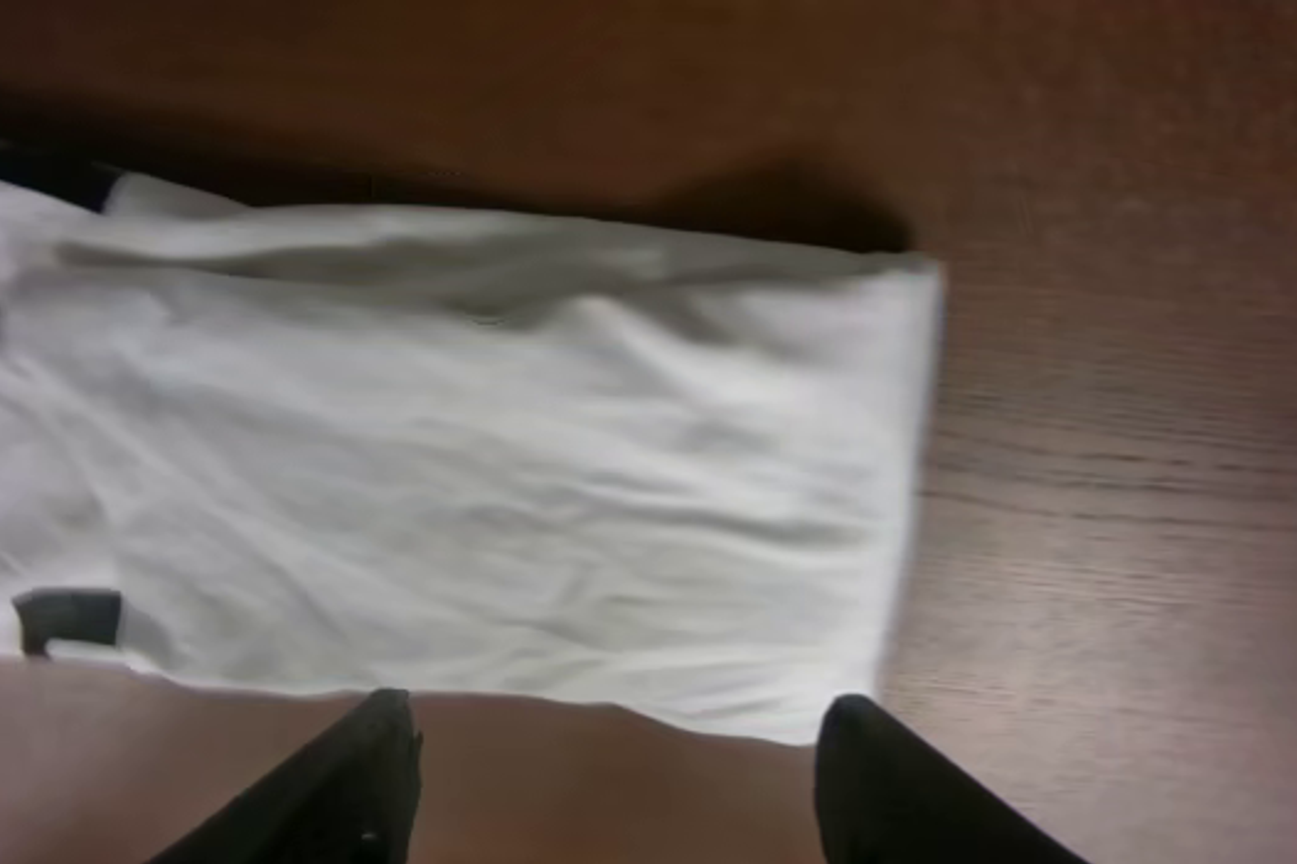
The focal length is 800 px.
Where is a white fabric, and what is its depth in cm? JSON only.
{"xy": [493, 451], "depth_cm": 23.3}
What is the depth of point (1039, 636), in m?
0.261
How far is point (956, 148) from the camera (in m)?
0.212
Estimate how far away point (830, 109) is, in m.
0.211
